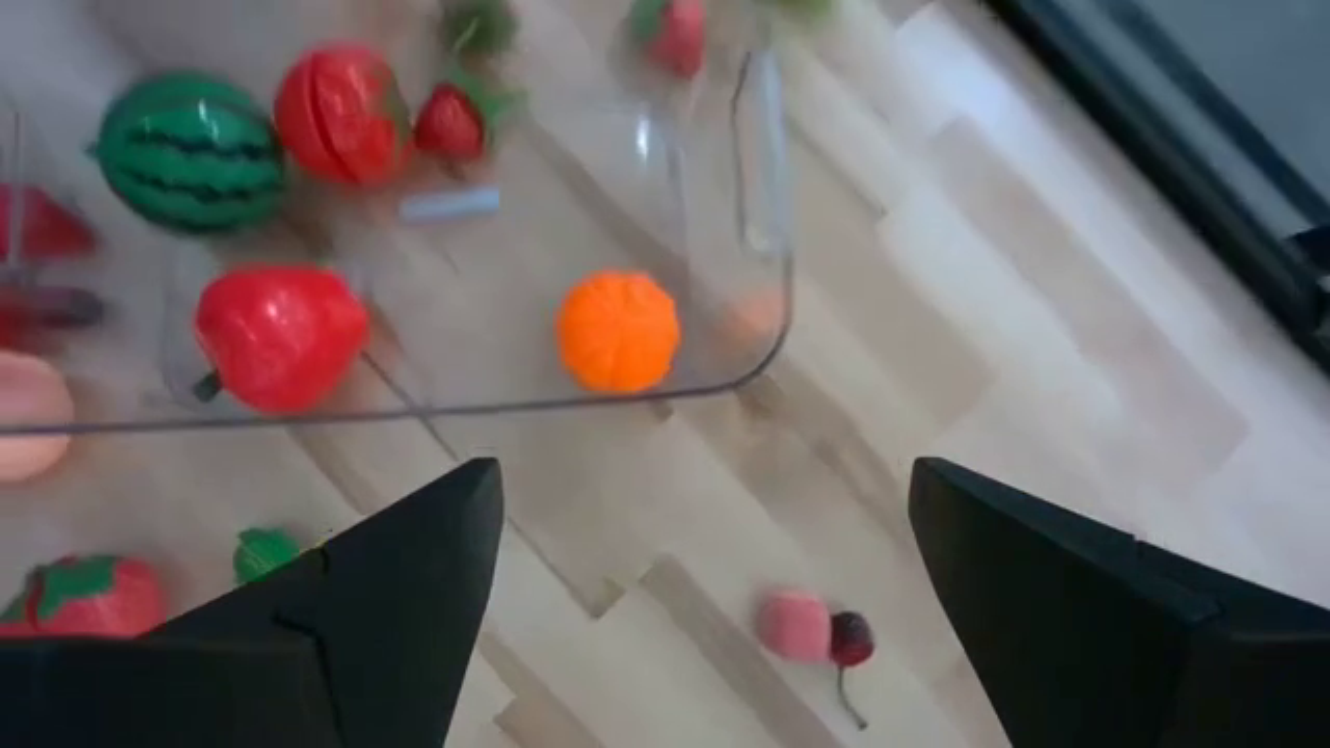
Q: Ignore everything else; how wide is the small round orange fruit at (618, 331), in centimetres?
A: 5 centimetres.
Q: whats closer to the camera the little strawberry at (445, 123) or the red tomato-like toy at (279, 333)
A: The red tomato-like toy.
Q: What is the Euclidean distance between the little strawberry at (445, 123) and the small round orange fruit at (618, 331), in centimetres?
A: 12 centimetres.
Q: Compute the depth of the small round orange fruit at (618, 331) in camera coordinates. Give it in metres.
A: 0.27 metres.
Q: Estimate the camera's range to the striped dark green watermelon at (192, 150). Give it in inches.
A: 10 inches.
